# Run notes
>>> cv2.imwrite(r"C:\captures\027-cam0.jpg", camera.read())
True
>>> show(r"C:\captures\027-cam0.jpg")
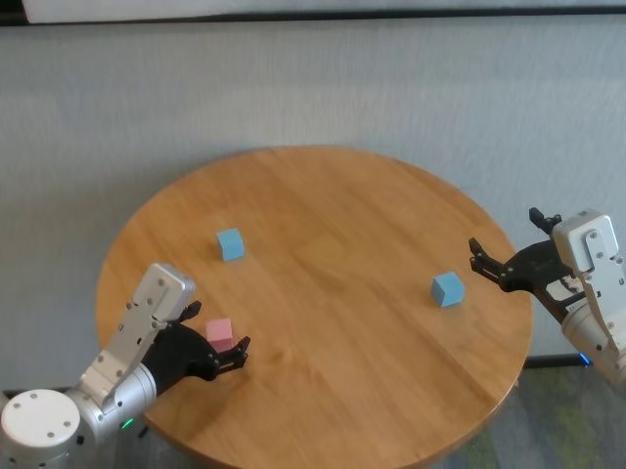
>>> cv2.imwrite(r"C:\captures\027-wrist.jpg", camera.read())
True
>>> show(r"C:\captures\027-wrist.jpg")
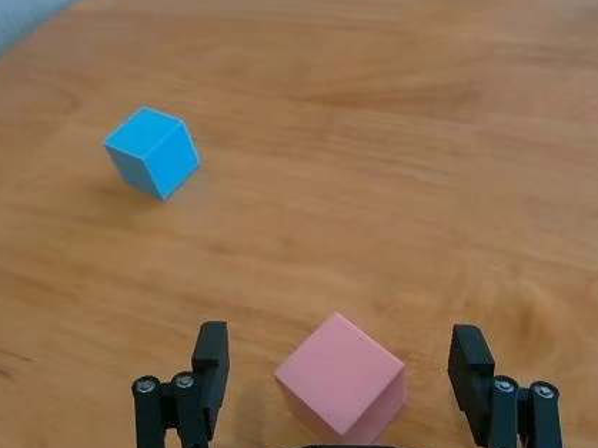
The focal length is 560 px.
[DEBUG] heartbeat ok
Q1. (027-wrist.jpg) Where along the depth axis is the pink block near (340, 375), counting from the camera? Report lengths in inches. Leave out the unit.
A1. 6.9

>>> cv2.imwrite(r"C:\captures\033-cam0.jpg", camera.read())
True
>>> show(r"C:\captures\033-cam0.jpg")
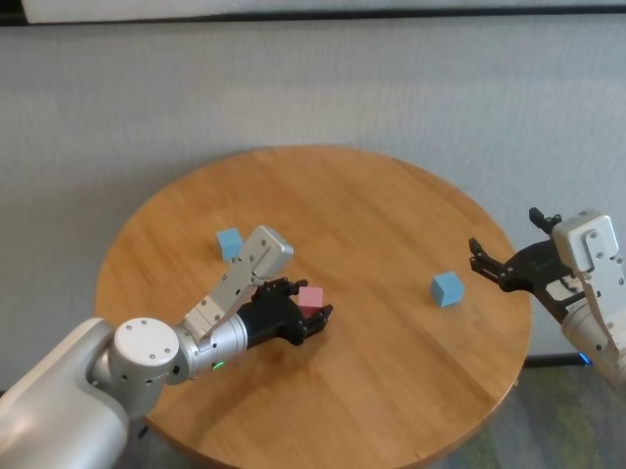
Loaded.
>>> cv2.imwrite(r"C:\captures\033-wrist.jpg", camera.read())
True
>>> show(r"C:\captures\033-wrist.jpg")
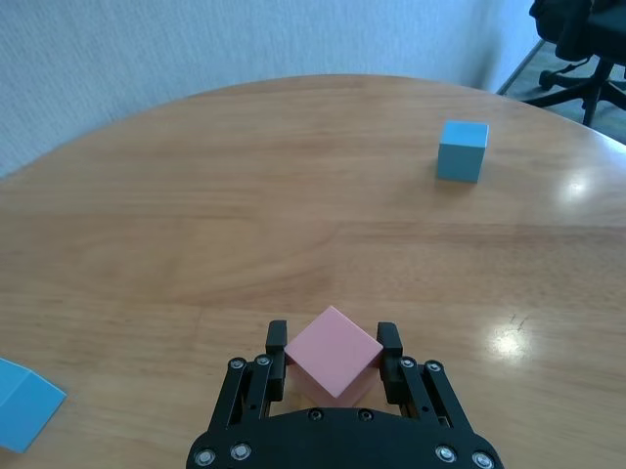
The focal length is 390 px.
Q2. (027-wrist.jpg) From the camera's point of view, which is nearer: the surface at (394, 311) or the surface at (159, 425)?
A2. surface at (159, 425)

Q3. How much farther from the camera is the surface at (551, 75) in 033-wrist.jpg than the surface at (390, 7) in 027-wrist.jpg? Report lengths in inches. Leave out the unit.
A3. 53.0

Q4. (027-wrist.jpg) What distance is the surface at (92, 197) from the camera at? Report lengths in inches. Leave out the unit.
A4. 11.7

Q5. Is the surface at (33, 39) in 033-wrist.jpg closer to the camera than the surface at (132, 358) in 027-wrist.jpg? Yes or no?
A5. no

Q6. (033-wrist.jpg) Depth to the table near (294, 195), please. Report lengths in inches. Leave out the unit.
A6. 11.4

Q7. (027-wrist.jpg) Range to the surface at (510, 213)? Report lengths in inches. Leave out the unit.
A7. 9.6

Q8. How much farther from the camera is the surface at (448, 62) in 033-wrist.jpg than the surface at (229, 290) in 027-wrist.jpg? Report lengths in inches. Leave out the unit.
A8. 35.2

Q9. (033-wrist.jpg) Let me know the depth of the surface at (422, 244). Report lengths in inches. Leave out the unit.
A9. 9.5

